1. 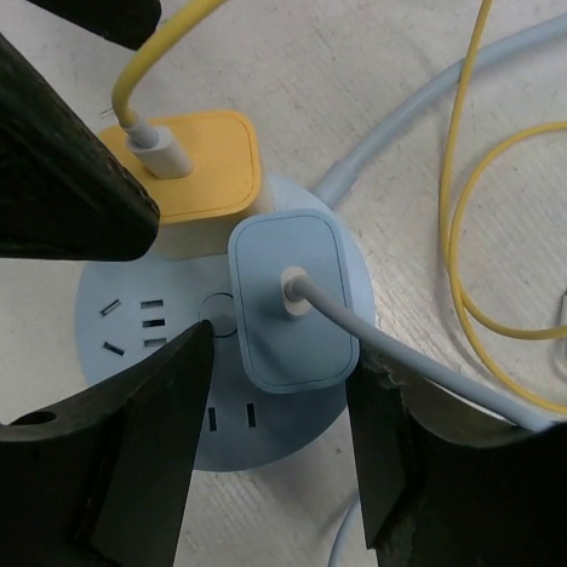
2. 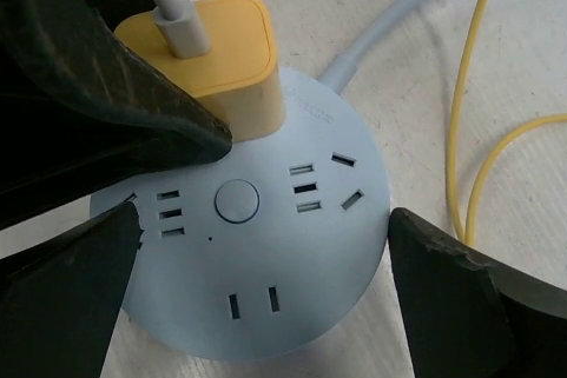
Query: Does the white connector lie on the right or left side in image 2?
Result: left
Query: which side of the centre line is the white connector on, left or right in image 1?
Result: left
